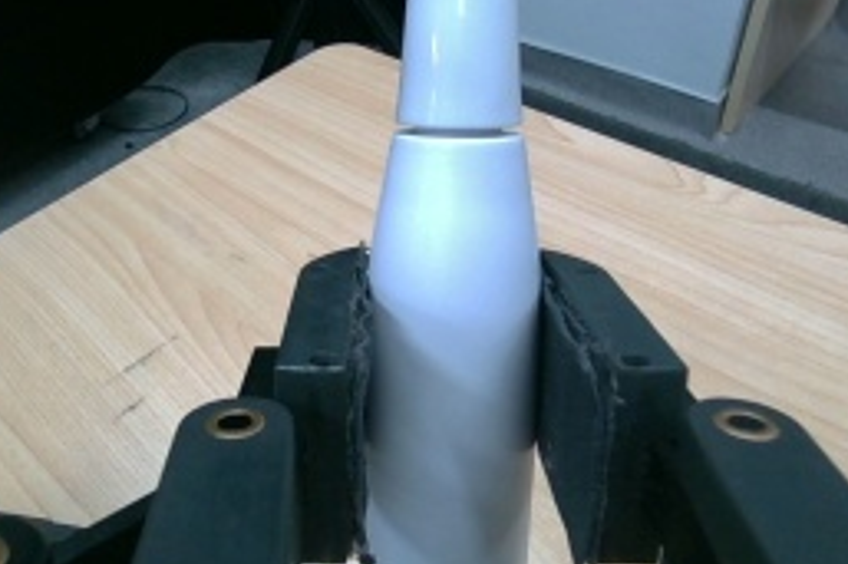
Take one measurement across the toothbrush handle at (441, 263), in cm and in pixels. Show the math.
True span ~ 2.1 cm
Edge pixels: (371, 262), (539, 266)
Apparent span = sqrt((539 - 371)**2 + (266 - 262)**2) = 168 px
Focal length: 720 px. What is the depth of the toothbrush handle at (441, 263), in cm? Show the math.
Depth = focal length * true span / apparent span = 720 * 2.1 / 168 = 9.0 cm
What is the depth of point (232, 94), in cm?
164.7
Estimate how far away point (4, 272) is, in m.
0.389
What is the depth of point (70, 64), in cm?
137.2
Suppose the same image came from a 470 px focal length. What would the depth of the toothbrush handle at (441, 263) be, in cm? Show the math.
Depth = focal length * true span / apparent span = 470 * 2.1 / 168 = 5.9 cm
